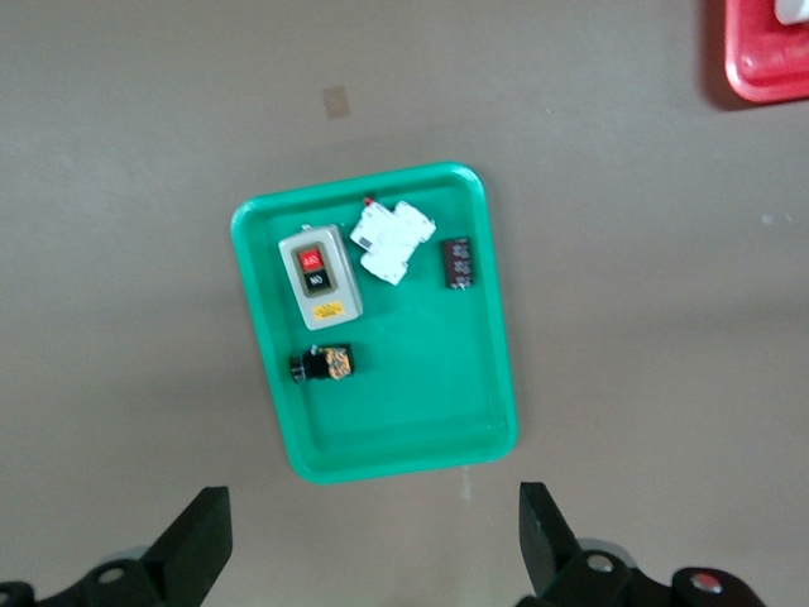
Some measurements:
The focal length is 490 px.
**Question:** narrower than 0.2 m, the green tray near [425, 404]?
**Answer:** no

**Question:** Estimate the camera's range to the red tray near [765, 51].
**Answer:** 0.467 m

